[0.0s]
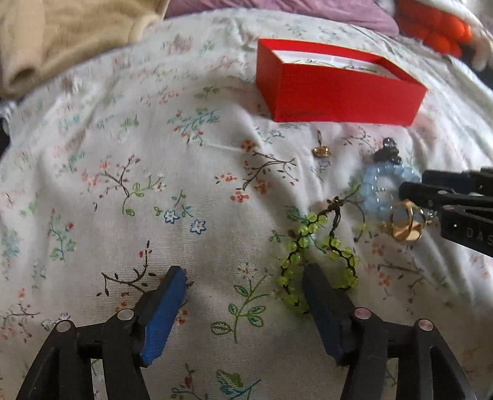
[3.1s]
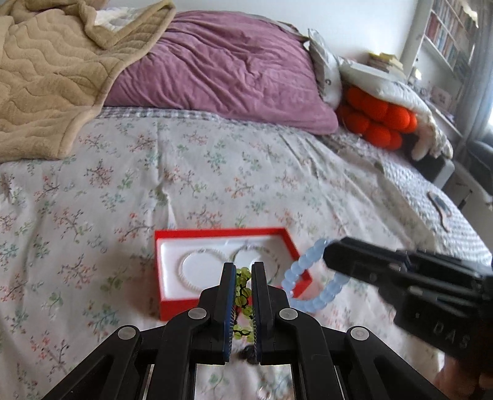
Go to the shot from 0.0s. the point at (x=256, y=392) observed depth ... 3.0 in
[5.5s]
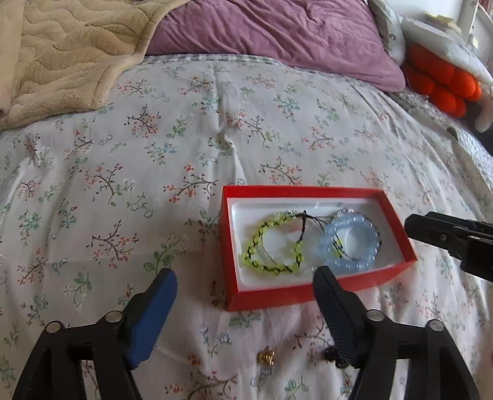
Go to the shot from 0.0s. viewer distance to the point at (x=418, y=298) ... 4.0 in
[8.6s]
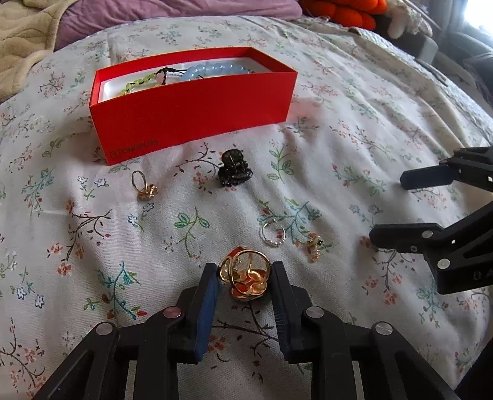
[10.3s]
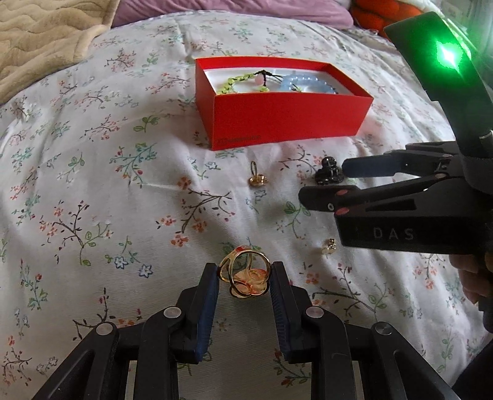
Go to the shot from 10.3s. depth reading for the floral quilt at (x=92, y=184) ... 6.4 in
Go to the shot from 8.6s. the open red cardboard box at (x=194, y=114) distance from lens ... 6.6 in
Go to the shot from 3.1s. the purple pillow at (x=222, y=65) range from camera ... 23.8 in
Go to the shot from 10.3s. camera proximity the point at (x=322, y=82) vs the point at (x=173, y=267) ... The point at (x=173, y=267)
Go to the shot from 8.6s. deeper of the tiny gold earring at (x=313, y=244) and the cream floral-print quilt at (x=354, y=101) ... The cream floral-print quilt
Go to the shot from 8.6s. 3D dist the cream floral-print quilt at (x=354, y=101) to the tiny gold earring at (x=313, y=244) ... 9.5 in
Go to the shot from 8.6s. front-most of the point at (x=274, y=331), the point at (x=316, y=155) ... The point at (x=274, y=331)
